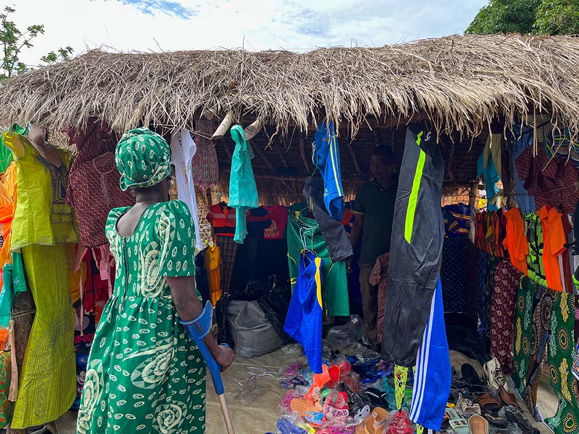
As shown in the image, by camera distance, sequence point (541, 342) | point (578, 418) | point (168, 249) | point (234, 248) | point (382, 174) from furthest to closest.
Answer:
1. point (234, 248)
2. point (382, 174)
3. point (541, 342)
4. point (578, 418)
5. point (168, 249)

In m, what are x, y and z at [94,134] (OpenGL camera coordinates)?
(-1.57, 0.67, -2.94)

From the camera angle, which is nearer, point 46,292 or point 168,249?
point 168,249

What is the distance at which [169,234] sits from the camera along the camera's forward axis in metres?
1.71

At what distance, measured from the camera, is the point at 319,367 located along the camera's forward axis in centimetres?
304

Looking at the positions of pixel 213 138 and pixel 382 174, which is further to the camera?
pixel 382 174

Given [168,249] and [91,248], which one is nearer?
[168,249]

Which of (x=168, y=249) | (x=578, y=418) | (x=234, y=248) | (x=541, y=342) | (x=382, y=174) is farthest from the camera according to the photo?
(x=234, y=248)

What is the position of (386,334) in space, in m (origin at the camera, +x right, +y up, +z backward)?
(0.68, -0.82, -2.56)

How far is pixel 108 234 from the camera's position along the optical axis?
6.23ft

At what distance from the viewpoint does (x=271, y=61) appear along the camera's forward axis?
3117 millimetres

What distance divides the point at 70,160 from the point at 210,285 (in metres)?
1.97

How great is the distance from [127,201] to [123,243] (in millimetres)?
1408

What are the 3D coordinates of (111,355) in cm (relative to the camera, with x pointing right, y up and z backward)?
(-88, -69, -182)

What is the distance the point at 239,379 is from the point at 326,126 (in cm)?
264

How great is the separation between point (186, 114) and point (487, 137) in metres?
2.67

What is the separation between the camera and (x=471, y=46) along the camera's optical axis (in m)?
3.01

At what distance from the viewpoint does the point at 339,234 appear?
9.77 ft

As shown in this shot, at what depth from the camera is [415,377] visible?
2.44 metres

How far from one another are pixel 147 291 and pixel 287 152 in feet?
10.5

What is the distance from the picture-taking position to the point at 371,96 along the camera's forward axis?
8.34 ft

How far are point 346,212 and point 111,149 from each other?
2732mm

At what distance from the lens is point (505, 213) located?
3.72 m
